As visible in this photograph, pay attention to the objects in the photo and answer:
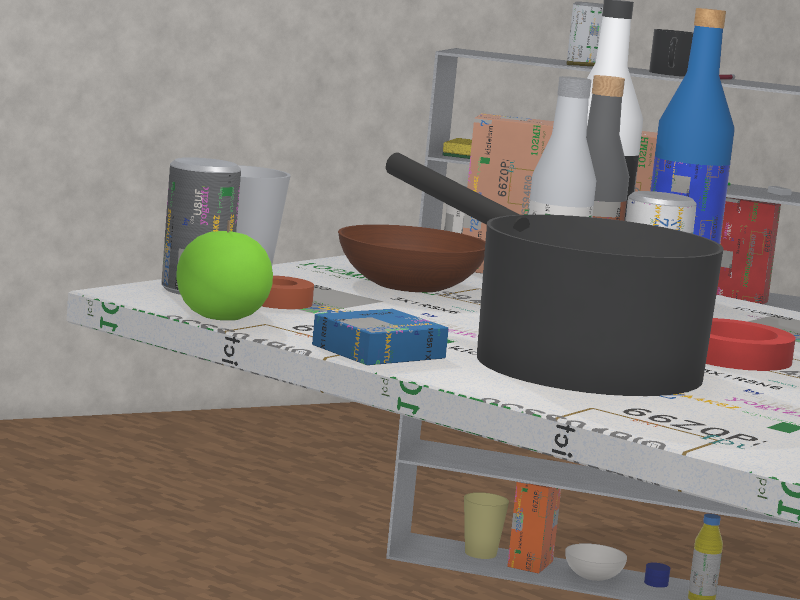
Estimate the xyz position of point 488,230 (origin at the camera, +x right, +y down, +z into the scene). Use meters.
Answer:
(0.074, -0.058, 1.626)

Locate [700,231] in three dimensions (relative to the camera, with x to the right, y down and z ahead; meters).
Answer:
(0.300, -0.068, 1.937)

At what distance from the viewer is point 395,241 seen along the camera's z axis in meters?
2.01

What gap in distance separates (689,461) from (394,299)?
0.53 metres

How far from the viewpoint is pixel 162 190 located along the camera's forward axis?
14.482 feet

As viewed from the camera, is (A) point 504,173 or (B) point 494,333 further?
(A) point 504,173

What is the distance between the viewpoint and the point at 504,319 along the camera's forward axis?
1.60 metres

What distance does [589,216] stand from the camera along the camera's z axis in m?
1.81

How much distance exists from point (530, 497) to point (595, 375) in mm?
2069

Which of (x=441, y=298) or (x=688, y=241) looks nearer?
(x=688, y=241)

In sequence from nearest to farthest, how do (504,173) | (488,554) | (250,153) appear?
1. (504,173)
2. (488,554)
3. (250,153)

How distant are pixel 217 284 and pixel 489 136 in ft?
1.56

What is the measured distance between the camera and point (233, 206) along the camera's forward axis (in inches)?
70.77

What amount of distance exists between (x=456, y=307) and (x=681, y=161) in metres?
0.27

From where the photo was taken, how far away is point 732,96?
17.055 feet

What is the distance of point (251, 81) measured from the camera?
14.662 ft

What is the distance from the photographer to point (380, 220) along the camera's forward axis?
4.72m
